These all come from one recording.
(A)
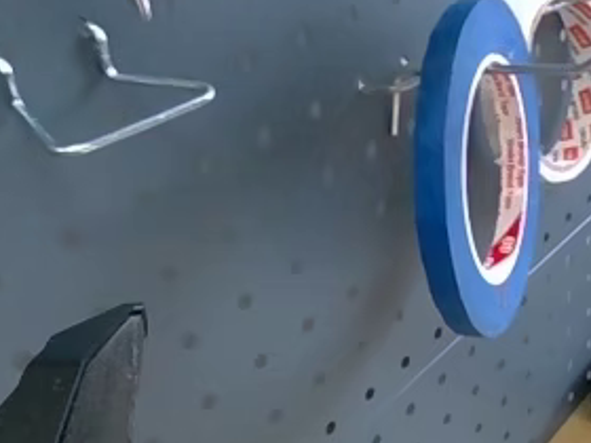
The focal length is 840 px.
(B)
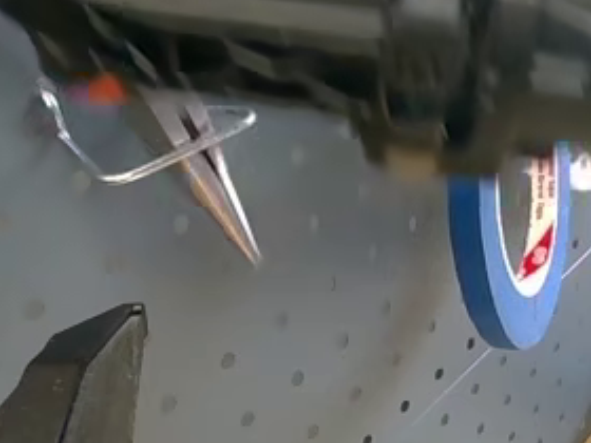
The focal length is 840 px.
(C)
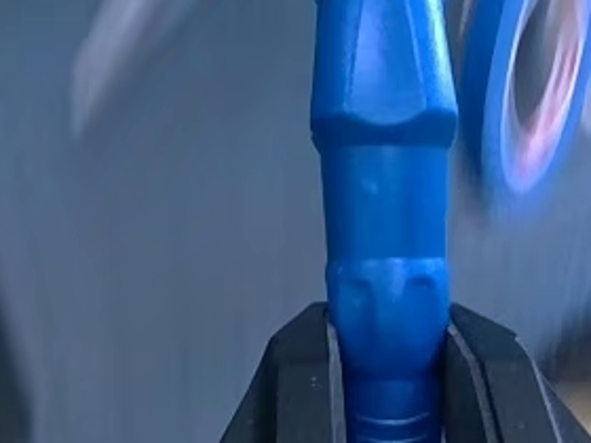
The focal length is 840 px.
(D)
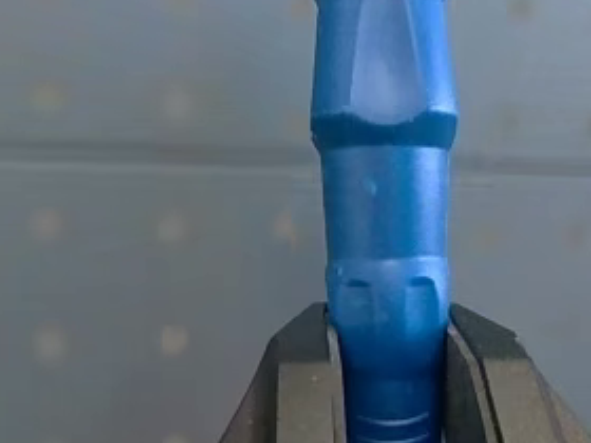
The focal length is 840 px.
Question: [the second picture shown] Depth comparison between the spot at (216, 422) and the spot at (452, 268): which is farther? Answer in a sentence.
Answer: The spot at (452, 268) is farther.

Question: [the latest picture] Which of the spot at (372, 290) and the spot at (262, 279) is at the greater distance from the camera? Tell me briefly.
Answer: The spot at (262, 279).

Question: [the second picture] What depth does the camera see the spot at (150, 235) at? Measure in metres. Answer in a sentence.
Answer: I'd estimate 0.229 m.

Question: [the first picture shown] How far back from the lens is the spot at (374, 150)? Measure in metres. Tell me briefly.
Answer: Approximately 0.305 m.

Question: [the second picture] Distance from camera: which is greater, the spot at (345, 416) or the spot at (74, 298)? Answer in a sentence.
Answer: It would be the spot at (345, 416).

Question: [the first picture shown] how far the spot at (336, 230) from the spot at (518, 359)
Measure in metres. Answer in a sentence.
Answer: My estimate is 0.173 m.

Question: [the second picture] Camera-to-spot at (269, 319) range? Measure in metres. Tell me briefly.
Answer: Approximately 0.265 m.

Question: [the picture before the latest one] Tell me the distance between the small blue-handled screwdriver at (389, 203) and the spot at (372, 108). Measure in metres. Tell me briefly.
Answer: 0.013 m

